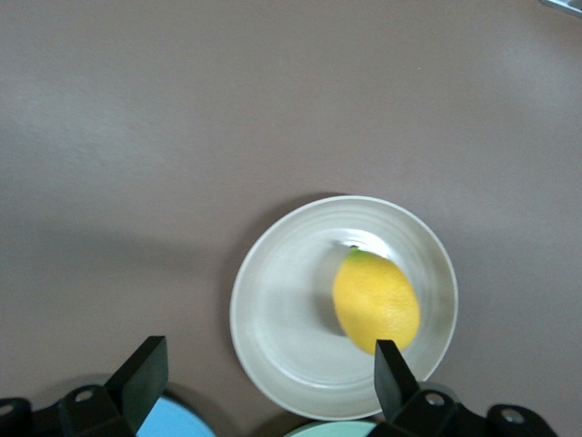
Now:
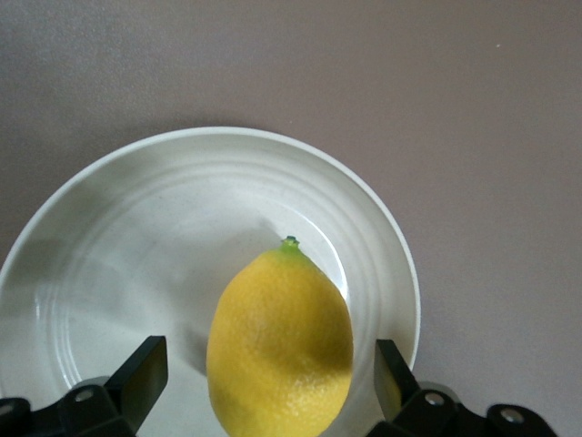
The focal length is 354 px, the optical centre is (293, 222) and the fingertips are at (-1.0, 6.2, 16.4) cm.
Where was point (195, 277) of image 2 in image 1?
[313, 287]
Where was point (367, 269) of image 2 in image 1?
[403, 238]
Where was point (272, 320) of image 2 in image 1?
[363, 291]
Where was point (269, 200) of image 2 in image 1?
[332, 230]
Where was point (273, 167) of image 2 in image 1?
[326, 213]
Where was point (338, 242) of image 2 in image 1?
[379, 232]
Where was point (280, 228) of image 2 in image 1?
[344, 240]
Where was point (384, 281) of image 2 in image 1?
[415, 239]
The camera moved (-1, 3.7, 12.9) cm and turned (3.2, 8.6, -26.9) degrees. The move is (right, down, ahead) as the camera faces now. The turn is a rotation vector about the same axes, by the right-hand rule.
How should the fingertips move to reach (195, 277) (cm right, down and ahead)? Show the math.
Match in image 1: (313, 287)
Lens distortion: small
Without the rotation = (313, 287) rotated by (-3.2, -8.6, 26.9) degrees = (225, 297)
Disparity in x = 225 − 195 = 30 px
Pixels from centre = 225 − 293 = -68 px
Depth = (focal length × move right − pixels from centre × move ahead) / disparity = (354 × (-1) − (-68) × 12.9) / 30 = (-354 − (-877.2)) / 30 = 523.2 / 30 = 17.4 cm
Right of the camera = (x − centre x) × depth / focal length = (195 − 293) × 17.4 / 354 = -4.8 cm
Down from the camera = (y − centre y) × depth / focal length = (277 − 222) × 17.4 / 354 = 2.7 cm
From the fingertips = (right, down, depth) − fingertips = (-4.8, 2.7, 17.4) − (-1.0, 6.2, 16.4) = (-3.8, -3.5, 1.0) cm
Is that point where the fingertips would close? no
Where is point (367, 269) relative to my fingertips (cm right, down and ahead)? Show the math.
Match in image 1: (403, 238)
Lens distortion: small
Without the rotation = (403, 238) rotated by (-3.2, -8.6, 26.9) degrees = (326, 291)
Disparity in x = 326 − 367 = -41 px
Pixels from centre = 326 − 293 = 33 px
Depth = (focal length × move right − pixels from centre × move ahead) / disparity = (354 × (-1) − 33 × 12.9) / (-41) = (-354 − 425.7) / (-41) = -779.7 / (-41) = 19.0 cm
Right of the camera = (x − centre x) × depth / focal length = (367 − 293) × 19.0 / 354 = 4.0 cm
Down from the camera = (y − centre y) × depth / focal length = (269 − 222) × 19.0 / 354 = 2.5 cm
From the fingertips = (right, down, depth) − fingertips = (4.0, 2.5, 19.0) − (-1.0, 6.2, 16.4) = (5.0, -3.7, 2.6) cm
Is that point where the fingertips would close? no
